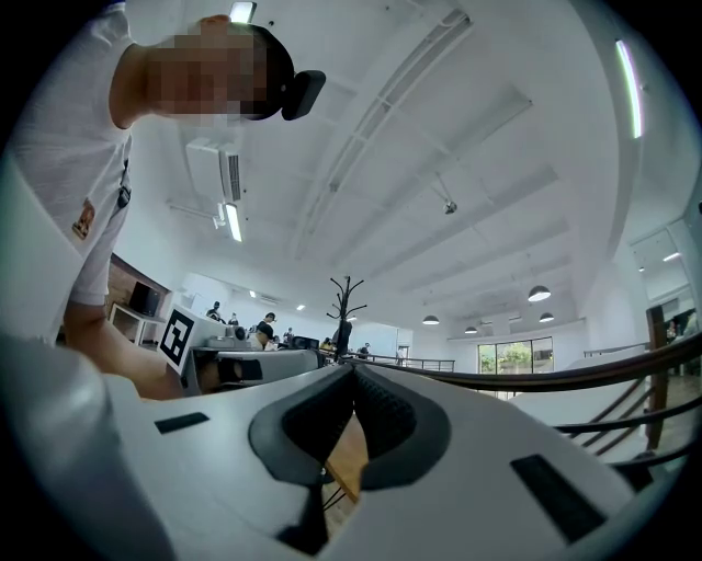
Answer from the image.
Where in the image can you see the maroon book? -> No maroon book in view
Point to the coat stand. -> (344,296)
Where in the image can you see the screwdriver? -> No screwdriver in view
